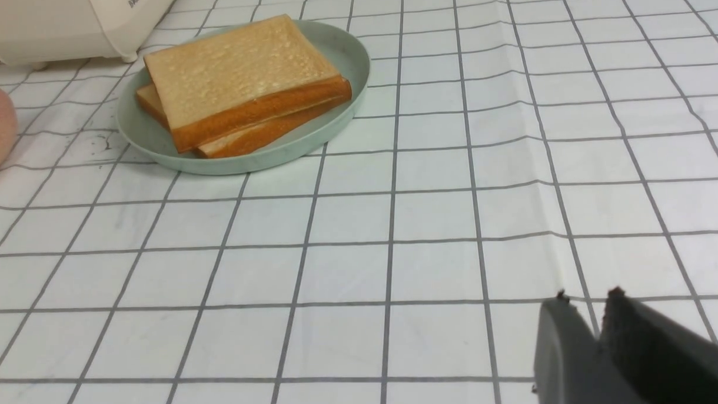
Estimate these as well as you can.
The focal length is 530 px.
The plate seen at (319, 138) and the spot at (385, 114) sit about 52 millimeters from each other.
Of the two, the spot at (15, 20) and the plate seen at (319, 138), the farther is the spot at (15, 20).
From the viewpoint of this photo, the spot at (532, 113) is 326 millimeters away.
